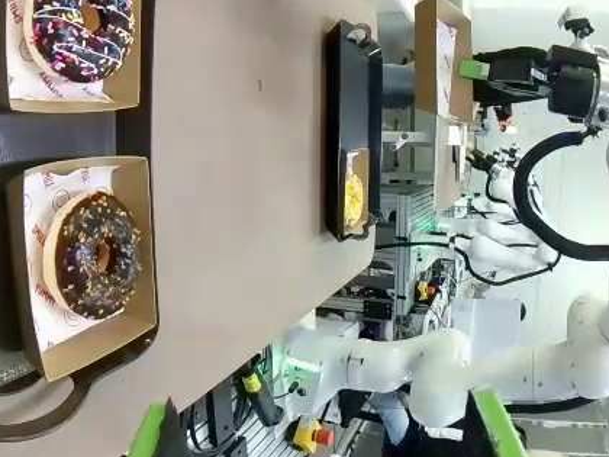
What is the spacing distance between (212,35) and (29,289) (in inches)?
13.74

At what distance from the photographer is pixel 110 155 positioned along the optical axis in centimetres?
37.5

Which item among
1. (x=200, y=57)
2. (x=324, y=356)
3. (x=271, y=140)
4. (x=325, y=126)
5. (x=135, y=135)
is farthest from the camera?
(x=324, y=356)

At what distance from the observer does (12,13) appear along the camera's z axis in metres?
0.287

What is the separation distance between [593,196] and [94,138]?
4.668m

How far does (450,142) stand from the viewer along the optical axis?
2.571 metres

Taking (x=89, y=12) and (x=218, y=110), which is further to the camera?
(x=218, y=110)

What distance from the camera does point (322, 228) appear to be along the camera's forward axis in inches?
35.06

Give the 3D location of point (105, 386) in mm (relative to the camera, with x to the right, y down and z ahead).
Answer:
(-174, 136, 419)

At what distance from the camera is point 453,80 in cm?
59.9

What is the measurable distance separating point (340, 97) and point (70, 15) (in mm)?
601

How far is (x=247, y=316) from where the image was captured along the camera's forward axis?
0.662 metres

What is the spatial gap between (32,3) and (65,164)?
0.376 ft

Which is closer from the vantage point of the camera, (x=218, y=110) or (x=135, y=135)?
(x=135, y=135)

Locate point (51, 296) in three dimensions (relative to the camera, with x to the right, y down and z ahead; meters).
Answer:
(-0.187, 0.049, 0.354)

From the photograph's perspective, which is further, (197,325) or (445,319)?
(445,319)

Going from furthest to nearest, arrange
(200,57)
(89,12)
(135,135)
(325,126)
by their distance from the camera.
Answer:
(325,126) > (200,57) > (135,135) > (89,12)

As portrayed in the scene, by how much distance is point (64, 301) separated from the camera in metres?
0.339

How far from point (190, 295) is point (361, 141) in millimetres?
613

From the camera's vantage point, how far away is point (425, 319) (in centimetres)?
276.2

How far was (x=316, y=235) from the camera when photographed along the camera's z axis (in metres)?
0.873

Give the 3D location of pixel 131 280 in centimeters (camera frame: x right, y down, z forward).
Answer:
(-13.8, 4.1, 39.9)

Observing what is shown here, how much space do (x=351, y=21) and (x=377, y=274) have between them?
1.879 metres
